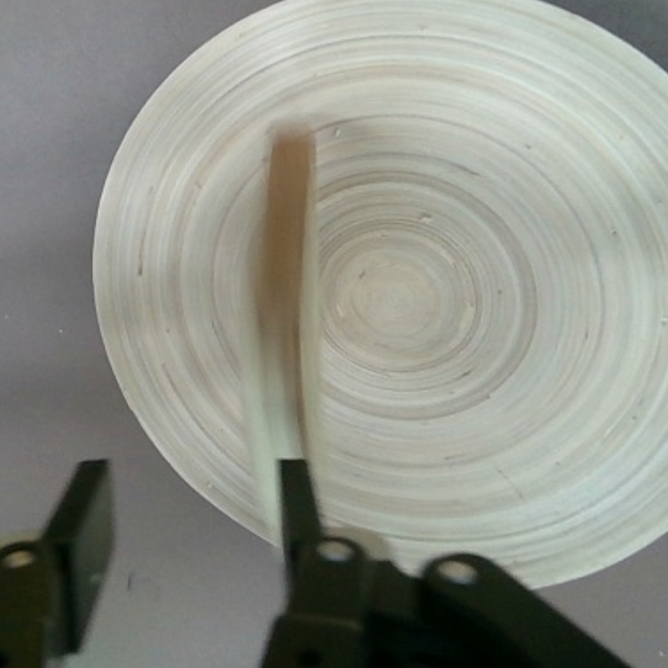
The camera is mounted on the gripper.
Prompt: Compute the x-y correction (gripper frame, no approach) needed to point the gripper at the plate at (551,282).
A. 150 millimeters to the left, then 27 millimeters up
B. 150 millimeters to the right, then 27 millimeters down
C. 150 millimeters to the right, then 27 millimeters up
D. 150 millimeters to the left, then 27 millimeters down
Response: C.

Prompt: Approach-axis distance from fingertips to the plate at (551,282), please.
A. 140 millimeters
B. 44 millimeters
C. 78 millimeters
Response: A.

